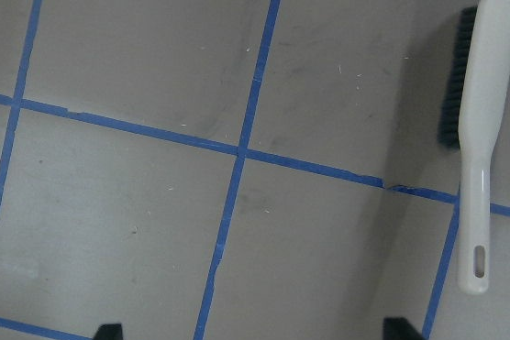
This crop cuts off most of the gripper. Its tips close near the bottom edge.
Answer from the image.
Along the gripper's pointing direction, how far is the fingertip plane from the handle near (471, 276), in inches? Round it. Say it as you would aloud. -> eight inches
Do you need to move left to be aligned with the handle near (471, 276)? -> no
